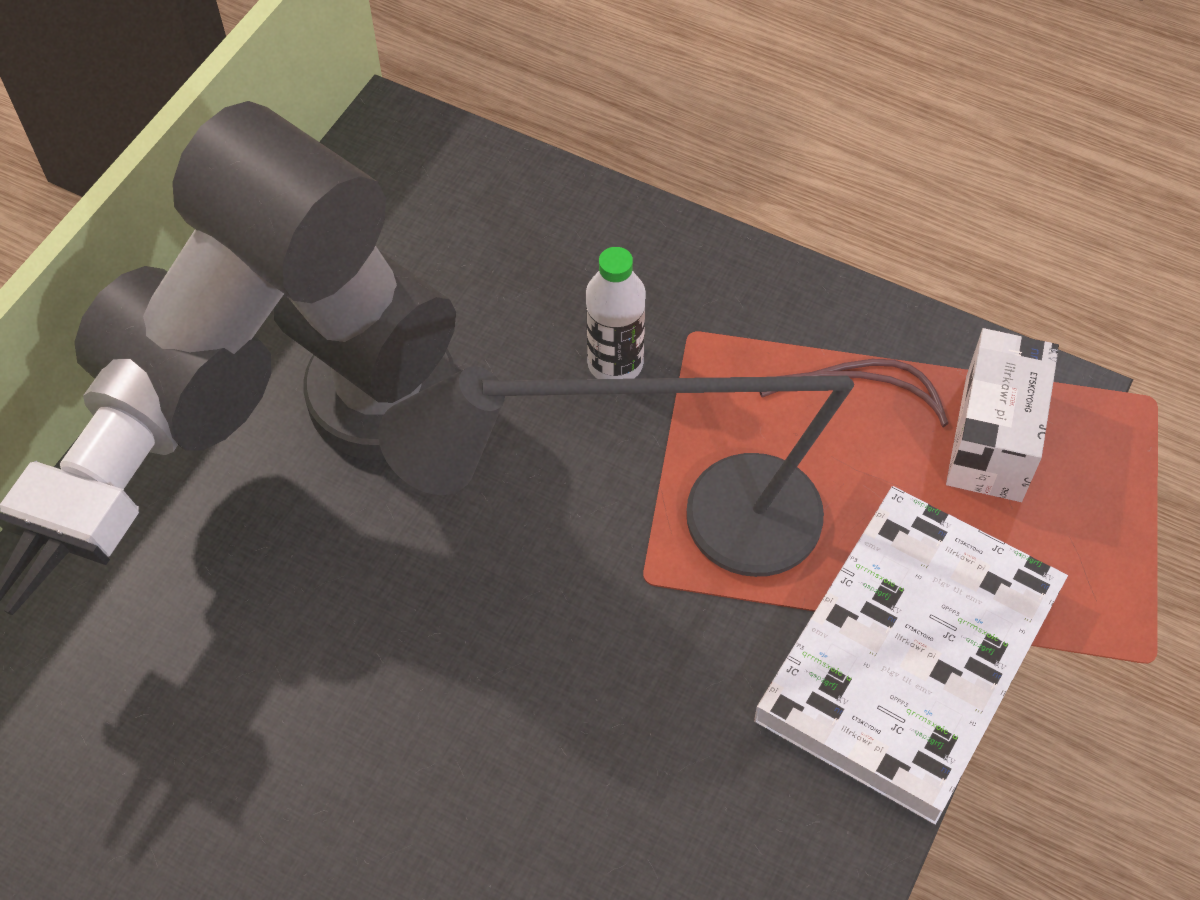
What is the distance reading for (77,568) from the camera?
1.46 metres

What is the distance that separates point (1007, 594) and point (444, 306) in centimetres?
54.9

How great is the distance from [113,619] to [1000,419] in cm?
80.6

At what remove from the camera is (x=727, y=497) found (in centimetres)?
146.6

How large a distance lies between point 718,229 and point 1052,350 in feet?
1.21

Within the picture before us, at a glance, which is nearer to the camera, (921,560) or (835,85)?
(921,560)

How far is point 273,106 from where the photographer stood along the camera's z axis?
1.60 meters

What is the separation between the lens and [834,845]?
4.334 feet

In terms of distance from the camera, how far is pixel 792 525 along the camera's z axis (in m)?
1.45

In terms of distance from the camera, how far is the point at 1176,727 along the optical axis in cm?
215.4

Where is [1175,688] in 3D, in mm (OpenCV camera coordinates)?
(778, 322, 2183)

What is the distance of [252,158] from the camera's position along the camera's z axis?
1189 mm

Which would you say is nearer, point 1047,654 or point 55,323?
point 55,323

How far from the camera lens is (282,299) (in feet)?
4.62

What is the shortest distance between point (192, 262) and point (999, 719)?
134.5 centimetres

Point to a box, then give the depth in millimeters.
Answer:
[1003,415], 1435 millimeters

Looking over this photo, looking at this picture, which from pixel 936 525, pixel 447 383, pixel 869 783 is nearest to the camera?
pixel 447 383

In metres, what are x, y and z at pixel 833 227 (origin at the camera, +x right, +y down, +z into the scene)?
(0.375, -0.358, 2.597)
